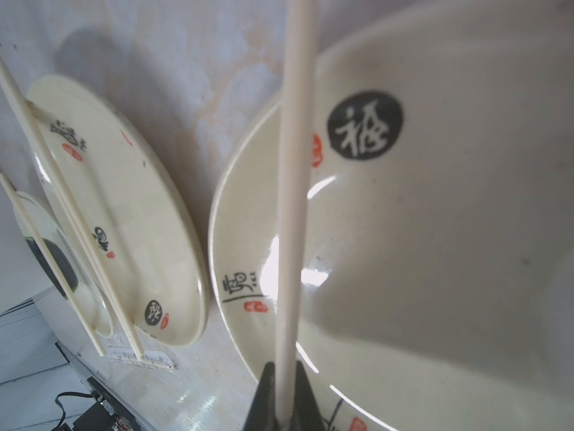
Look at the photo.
The camera sees pixel 234,165 at a depth of 3 inches.
By my estimate, pixel 258,338 is 5 inches from the camera.
As for pixel 397,224 and pixel 66,378, the farther away is pixel 66,378.
In this image, pixel 141,97 is behind pixel 480,243 by roughly 2 inches.
The range from the camera to pixel 555,119 is 2 inches.
In the real scene, pixel 397,224 and pixel 66,378 are separated by 39 inches, point to point.
The distance of pixel 141,97 from pixel 480,243 is about 6 inches.
Going straight from pixel 234,165 to pixel 258,338 covers 3 inches.
